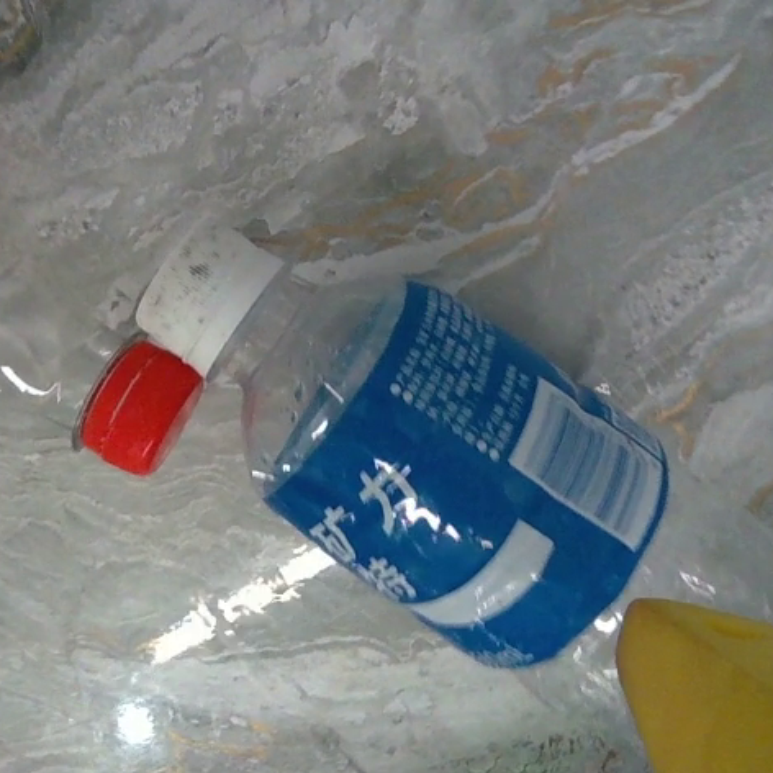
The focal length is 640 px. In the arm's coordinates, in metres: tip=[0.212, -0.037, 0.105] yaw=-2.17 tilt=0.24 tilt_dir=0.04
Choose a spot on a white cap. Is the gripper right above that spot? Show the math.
White cap: at (215, 274)
Where the gripper would land: (330, 524)
Error right in the picture: about -0.024 m
Error up in the picture: about 0.049 m
Picture right, in the arm's axes = (cos(yaw), sin(yaw)) = (cos(-2.17), sin(-2.17)) = (-0.564, -0.826)
Picture up, in the arm's axes = (-sin(yaw), cos(yaw)) = (0.826, -0.564)
Move = error right * picture right + error up * picture up = -0.024 * (-0.564, -0.826) + 0.049 * (0.826, -0.564) = (0.054, -0.008) m
Goal = tip + move = (0.212, -0.037) + (0.054, -0.008) = (0.266, -0.045) m
Distance to move = sqrt(0.054^2 + (-0.008)^2) = 0.055 m
Lined up (within 0.02 m)? 0.055 >= 0.02, so no
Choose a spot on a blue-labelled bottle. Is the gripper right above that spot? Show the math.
Blue-labelled bottle: at (472, 482)
Where the gripper would land: (330, 524)
Error right in the picture: about 0.027 m
Error up in the picture: about 0.011 m
Picture right, in the arm's axes = (cos(yaw), sin(yaw)) = (cos(-2.17), sin(-2.17)) = (-0.564, -0.826)
Picture up, in the arm's axes = (-sin(yaw), cos(yaw)) = (0.826, -0.564)
Move = error right * picture right + error up * picture up = 0.027 * (-0.564, -0.826) + 0.011 * (0.826, -0.564) = (-0.006, -0.029) m
Goal = tip + move = (0.212, -0.037) + (-0.006, -0.029) = (0.206, -0.066) m
Distance to move = sqrt((-0.006)^2 + (-0.029)^2) = 0.030 m
Lined up (within 0.02 m)? 0.030 >= 0.02, so no
